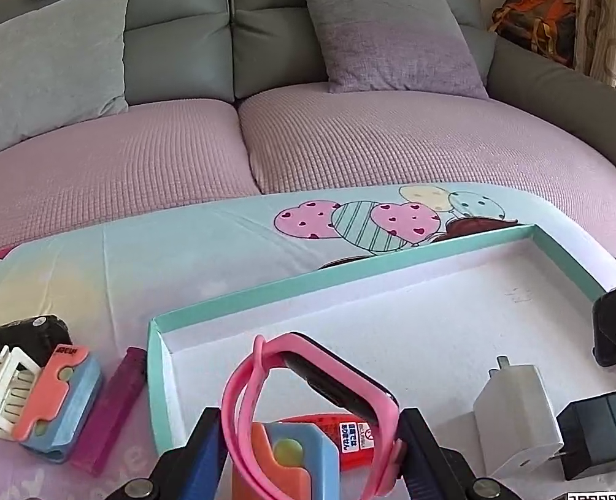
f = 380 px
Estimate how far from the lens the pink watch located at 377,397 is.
It's 10.2 centimeters away.
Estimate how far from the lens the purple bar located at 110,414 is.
It's 16.6 centimeters away.
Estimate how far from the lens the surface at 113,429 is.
It's 16.0 centimeters away.
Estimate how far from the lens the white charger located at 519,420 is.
It's 12.7 centimeters away.
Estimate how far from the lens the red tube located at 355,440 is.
It's 14.3 centimeters away.
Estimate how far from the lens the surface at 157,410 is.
It's 14.8 centimeters away.
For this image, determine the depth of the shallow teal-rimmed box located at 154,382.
15.9 centimeters, roughly.
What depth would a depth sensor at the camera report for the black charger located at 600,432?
12.9 centimeters or so.
